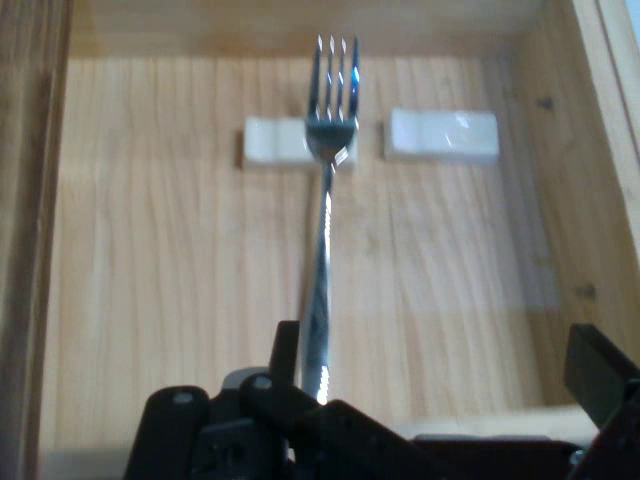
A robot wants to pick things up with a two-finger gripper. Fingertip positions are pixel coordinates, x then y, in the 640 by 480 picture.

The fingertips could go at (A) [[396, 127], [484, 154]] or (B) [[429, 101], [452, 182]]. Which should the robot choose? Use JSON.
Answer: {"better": "B", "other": "too_narrow"}

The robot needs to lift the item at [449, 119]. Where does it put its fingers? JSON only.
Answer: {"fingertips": [[436, 107], [441, 176]]}

